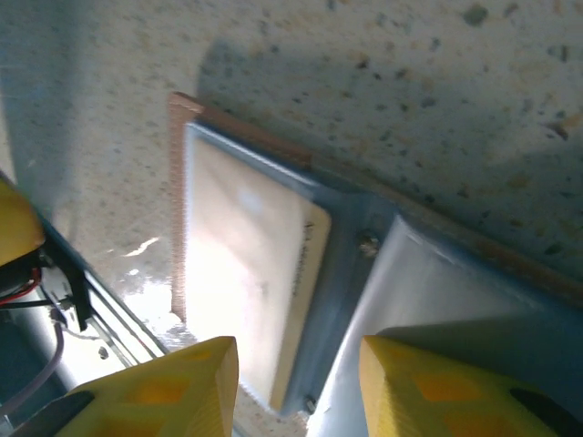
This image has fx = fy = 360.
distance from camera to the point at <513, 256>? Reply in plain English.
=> It's roughly 7.0 cm from the lens.
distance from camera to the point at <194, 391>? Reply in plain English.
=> It's roughly 6.4 cm from the lens.
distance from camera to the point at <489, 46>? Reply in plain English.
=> It's roughly 6.2 cm from the lens.
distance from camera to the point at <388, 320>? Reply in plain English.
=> It's roughly 8.3 cm from the lens.
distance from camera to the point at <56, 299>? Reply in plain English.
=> It's roughly 31.7 cm from the lens.
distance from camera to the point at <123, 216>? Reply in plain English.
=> It's roughly 18.6 cm from the lens.
